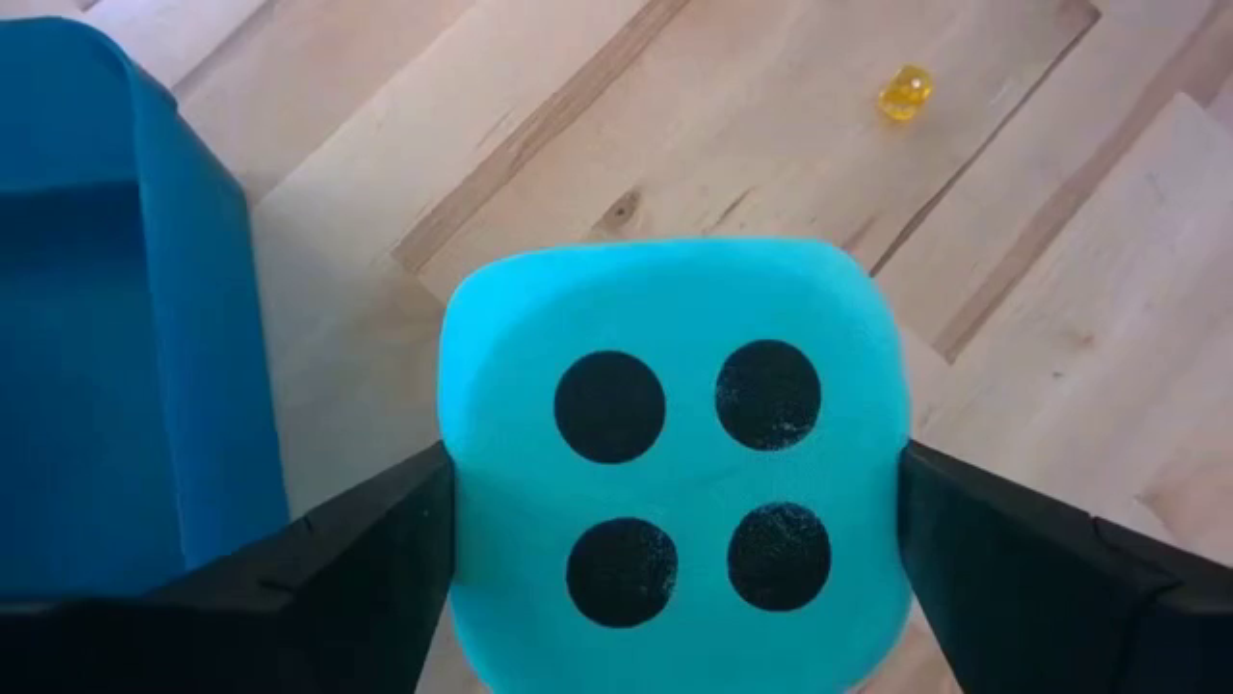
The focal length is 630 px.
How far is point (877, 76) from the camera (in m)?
0.239
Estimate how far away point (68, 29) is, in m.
0.146
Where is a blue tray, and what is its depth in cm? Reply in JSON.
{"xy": [139, 442], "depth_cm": 20.1}
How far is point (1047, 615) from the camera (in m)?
0.070
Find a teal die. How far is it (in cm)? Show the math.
Location: (675, 403)
Opposite edges: (457, 467), (896, 467)
Span in pixels = 896 − 457 = 439 px
Physical span ≈ 6.9 cm
Depth = focal length × physical span / span in pixels = 630 × 6.9 / 439 = 9.9 cm
